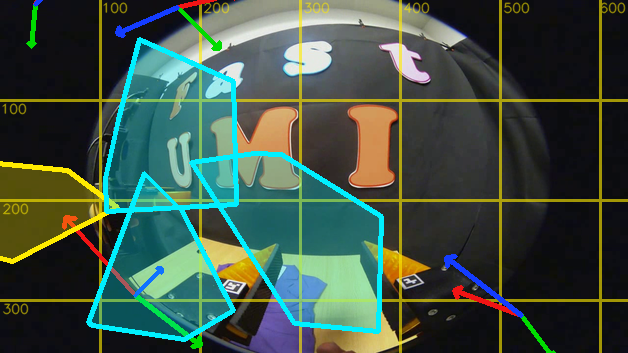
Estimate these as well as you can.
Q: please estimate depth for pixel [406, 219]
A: About 21.2 in from the camera.
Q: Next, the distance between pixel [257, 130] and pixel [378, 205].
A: Around 20.1 in, point to point.
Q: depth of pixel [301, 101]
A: Pixel [301, 101] sits about 17.2 in away.
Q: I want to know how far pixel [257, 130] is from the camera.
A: The depth is 18.5 in.
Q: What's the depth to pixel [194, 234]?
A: 27.4 in from the camera.
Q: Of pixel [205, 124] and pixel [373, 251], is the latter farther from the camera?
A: no
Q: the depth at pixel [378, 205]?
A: Maybe 20.8 in.
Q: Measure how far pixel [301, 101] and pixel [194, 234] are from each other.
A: I get 38.7 in.
